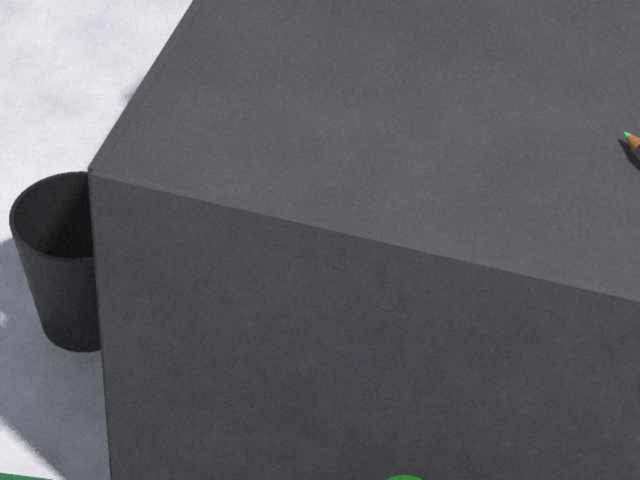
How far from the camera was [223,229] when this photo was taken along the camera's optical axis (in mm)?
559

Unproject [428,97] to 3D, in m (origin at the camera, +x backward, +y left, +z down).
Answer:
(-0.618, -0.054, -0.071)

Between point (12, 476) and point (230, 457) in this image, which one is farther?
point (12, 476)

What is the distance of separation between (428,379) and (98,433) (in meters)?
0.29

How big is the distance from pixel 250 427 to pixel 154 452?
0.227 feet

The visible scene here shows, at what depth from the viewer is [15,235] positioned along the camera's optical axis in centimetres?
78.7

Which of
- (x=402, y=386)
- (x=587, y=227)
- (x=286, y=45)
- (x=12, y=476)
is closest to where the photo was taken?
(x=587, y=227)

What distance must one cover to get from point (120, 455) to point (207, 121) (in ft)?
0.70

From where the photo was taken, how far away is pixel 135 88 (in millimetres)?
1069

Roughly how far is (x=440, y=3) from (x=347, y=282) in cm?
19.7

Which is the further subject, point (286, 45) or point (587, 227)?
point (286, 45)

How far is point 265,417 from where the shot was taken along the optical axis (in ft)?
2.11

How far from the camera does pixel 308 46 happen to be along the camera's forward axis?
642mm

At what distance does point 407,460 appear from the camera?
2.085 feet

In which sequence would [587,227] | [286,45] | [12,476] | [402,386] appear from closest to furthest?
1. [587,227]
2. [402,386]
3. [286,45]
4. [12,476]

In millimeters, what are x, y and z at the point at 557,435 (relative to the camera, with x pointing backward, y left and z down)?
(-594, -113, 93)

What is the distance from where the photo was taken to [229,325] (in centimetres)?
60.2

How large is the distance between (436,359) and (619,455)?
10.0 centimetres

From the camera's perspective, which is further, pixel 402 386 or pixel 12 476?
pixel 12 476

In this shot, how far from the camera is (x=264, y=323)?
1.949ft

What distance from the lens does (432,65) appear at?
2.092ft

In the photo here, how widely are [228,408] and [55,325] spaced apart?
229mm

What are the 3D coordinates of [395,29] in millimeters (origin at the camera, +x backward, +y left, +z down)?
(-659, -40, -111)
